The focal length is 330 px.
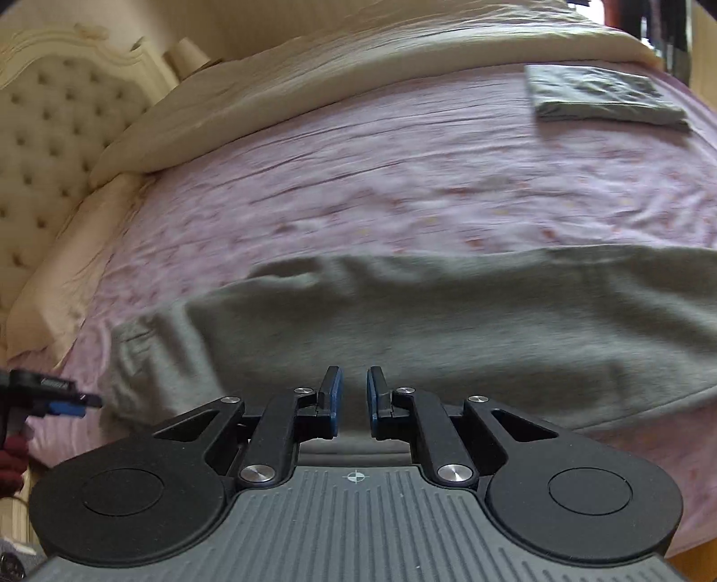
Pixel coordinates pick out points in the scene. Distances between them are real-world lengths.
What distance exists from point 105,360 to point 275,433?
0.560 meters

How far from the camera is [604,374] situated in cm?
20.3

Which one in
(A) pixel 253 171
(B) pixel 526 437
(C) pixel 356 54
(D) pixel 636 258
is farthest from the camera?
(C) pixel 356 54

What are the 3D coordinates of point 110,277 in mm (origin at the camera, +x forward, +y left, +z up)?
(614, 560, 50)

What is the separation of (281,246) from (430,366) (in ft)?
0.859

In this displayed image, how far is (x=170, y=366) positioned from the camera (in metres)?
0.348

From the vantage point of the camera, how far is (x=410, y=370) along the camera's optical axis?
0.271 m

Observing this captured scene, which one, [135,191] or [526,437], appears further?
[135,191]

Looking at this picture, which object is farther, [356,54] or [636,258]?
[356,54]

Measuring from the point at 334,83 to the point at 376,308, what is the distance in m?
0.634

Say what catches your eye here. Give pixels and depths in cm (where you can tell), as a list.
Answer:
- folded grey garment (605, 96): 36.1 cm
- dark red sleeve (11, 457)
- pants (426, 331): 28.7 cm
- tufted headboard (54, 117)

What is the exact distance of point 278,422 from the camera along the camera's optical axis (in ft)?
0.253

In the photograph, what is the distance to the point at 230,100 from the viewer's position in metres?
0.855

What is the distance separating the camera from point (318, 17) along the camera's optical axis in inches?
63.99

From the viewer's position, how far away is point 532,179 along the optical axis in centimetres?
35.0

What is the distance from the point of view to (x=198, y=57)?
142.5 cm

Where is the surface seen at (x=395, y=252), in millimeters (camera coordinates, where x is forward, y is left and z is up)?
(358, -44, 51)

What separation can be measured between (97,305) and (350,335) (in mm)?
619
